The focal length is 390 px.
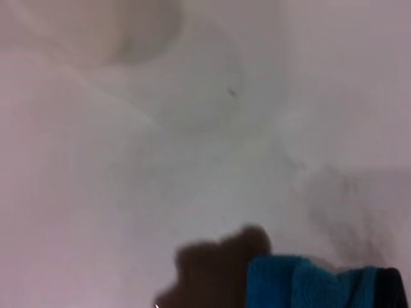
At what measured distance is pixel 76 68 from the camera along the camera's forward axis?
23.4 cm

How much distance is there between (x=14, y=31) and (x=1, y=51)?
0.049 ft

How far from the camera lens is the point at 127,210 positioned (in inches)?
8.38

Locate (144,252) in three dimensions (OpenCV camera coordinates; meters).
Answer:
(-0.035, 0.052, 0.207)

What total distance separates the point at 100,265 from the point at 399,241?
0.526 ft

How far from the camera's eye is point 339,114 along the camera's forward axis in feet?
0.762

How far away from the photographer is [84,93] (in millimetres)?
230

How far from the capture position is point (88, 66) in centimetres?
23.5

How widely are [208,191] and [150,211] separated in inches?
1.34

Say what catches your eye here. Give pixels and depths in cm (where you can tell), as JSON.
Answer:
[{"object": "stain", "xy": [215, 266], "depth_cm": 20.6}, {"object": "rag", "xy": [309, 282]}, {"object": "cup", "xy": [77, 26], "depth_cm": 24.1}]

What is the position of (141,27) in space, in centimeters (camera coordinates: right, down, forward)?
(-4.2, -7.9, 24.3)

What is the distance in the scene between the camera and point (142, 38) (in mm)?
241

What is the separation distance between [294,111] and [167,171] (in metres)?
0.083

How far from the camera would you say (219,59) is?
239 millimetres

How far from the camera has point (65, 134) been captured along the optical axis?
22.3 cm
